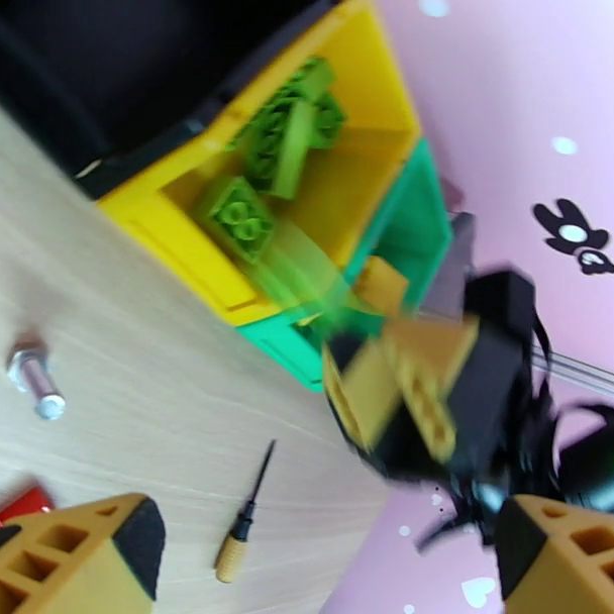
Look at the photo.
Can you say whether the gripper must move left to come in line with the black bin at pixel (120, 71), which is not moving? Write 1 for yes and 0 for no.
1
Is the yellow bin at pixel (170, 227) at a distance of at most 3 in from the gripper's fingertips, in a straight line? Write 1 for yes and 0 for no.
0
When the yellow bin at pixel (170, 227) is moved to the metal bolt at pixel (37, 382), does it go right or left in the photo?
left
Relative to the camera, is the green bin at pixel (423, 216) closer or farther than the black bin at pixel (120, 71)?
farther
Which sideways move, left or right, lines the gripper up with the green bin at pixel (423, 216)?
right
